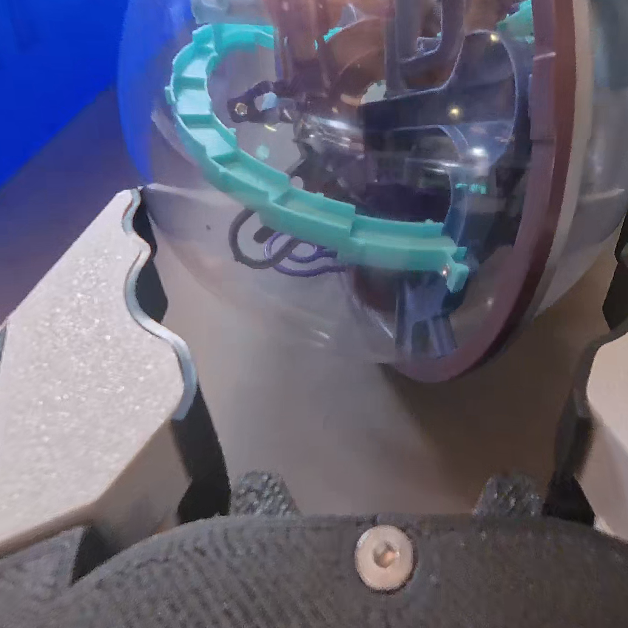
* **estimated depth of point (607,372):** 2.8 in
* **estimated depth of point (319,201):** 4.0 in
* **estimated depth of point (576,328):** 8.4 in
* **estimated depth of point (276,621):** 2.1 in
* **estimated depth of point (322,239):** 4.1 in
